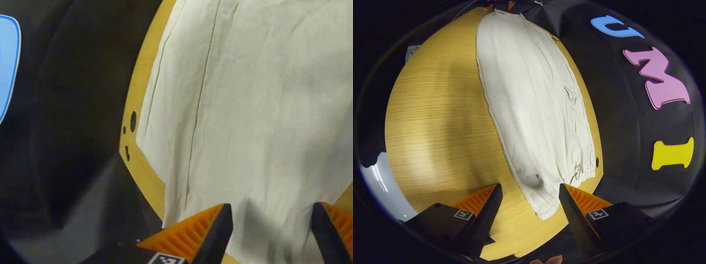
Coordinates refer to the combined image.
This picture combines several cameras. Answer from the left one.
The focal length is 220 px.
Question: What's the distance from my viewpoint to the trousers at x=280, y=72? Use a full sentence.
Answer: The z-distance from the camera to the trousers at x=280, y=72 is 15.6 centimeters.

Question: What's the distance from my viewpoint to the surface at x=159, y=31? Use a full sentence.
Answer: The z-distance from the camera to the surface at x=159, y=31 is 52.0 centimeters.

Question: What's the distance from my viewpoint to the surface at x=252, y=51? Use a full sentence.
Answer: The z-distance from the camera to the surface at x=252, y=51 is 19.0 centimeters.

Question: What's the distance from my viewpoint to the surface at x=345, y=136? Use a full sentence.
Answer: The z-distance from the camera to the surface at x=345, y=136 is 10.7 centimeters.

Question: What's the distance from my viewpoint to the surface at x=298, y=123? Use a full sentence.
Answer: The z-distance from the camera to the surface at x=298, y=123 is 13.8 centimeters.

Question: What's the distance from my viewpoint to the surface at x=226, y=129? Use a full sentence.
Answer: The z-distance from the camera to the surface at x=226, y=129 is 21.7 centimeters.

